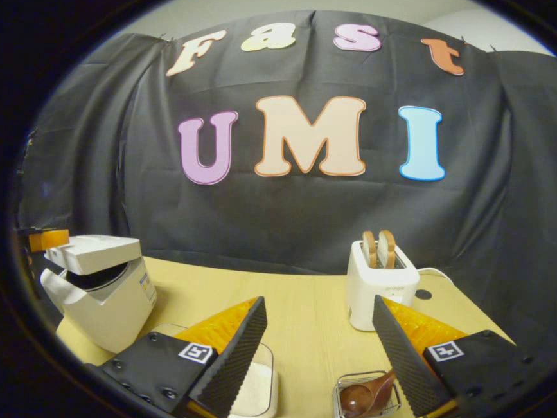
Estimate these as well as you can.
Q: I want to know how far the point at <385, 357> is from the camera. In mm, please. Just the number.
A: 261
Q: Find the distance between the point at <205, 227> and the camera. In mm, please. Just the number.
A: 790
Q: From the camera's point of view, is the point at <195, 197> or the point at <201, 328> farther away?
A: point at <195, 197>
